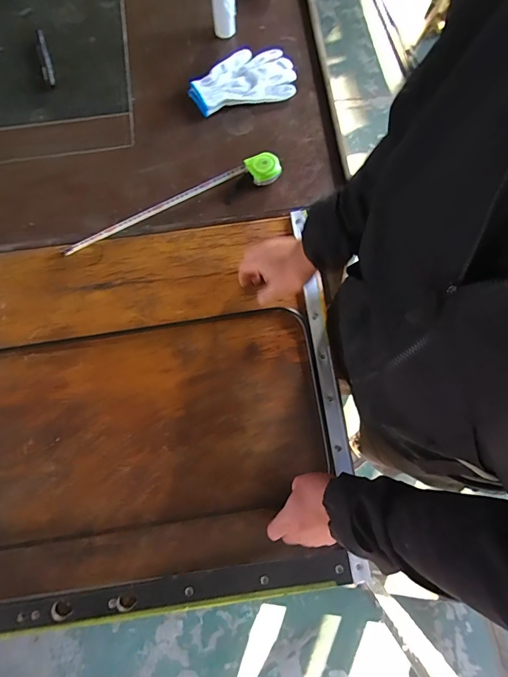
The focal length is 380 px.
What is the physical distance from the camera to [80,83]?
0.806 meters

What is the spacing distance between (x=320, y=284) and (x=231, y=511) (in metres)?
0.416

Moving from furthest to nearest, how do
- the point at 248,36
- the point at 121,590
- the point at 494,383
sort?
the point at 248,36, the point at 121,590, the point at 494,383

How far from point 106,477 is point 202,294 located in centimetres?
35.6

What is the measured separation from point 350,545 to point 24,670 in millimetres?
1435

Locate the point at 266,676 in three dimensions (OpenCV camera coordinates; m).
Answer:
(0.042, 1.091, 1.228)

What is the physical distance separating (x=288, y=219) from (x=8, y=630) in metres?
0.831

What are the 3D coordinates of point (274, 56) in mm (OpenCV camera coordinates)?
(42, -588, 793)

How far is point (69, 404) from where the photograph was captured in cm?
66.7

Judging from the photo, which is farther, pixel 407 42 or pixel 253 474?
pixel 407 42

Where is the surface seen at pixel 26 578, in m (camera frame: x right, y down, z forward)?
(-0.361, 0.381, 0.603)

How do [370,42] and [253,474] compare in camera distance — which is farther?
[370,42]

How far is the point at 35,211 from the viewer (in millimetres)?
728

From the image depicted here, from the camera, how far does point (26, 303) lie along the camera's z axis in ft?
2.307

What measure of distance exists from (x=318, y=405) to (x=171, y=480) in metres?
0.279

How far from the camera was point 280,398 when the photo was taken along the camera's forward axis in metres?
0.665

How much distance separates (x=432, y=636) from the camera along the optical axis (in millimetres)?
1247

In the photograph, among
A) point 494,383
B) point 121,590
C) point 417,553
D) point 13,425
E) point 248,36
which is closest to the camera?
point 494,383

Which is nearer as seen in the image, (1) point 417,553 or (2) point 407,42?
(1) point 417,553

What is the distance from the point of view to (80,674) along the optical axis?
124.5cm

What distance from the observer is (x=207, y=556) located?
1.996 ft

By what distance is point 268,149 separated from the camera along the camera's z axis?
0.756 metres

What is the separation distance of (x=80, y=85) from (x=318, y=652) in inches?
67.44
